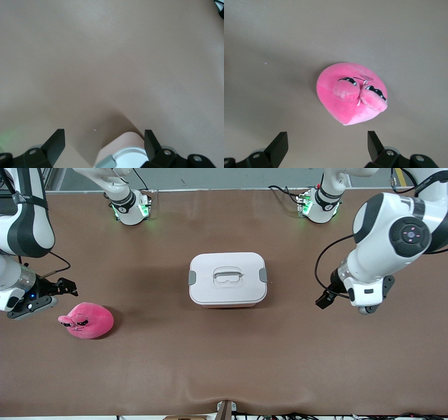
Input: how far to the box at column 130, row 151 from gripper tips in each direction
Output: Right by 2.2 inches, down by 5.5 inches, forward by 7.8 inches
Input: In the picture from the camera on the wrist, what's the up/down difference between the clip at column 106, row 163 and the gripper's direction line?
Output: Down by 6.9 inches
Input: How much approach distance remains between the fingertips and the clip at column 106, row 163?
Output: 8.0 inches
